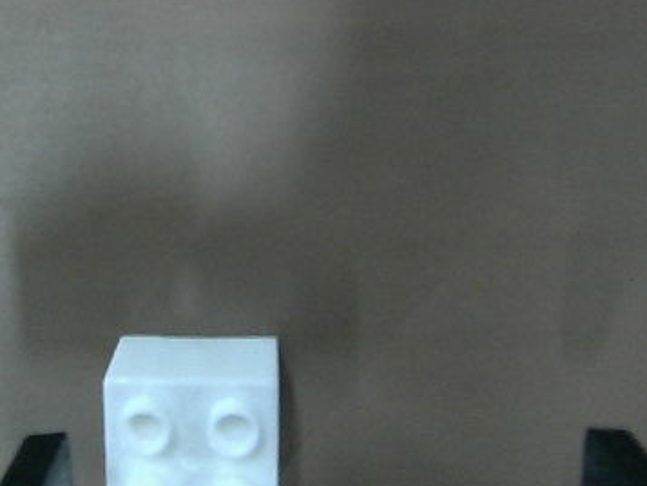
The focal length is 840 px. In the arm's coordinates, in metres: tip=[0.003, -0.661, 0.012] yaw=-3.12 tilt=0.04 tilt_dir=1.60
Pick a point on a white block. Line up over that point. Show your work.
White block: at (191, 403)
Where the gripper would land: (325, 404)
Error right in the image ≈ -0.026 m
Error up in the image ≈ 0.010 m
Image right, in the arm's axes = (cos(yaw), sin(yaw)) = (cos(-3.12), sin(-3.12)) = (-1.000, -0.022)
Image up, in the arm's axes = (-sin(yaw), cos(yaw)) = (0.022, -1.000)
Move = error right × image right + error up × image up = -0.026 × (-1.000, -0.022) + 0.010 × (0.022, -1.000) = (0.026, -0.009) m
Target = tip + move = (0.003, -0.661) + (0.026, -0.009) = (0.029, -0.670) m
Distance to move = √(0.026² + (-0.009)²) = 0.028 m
Lined up before the move (within 0.02 m)? 0.028 ≥ 0.02, so no
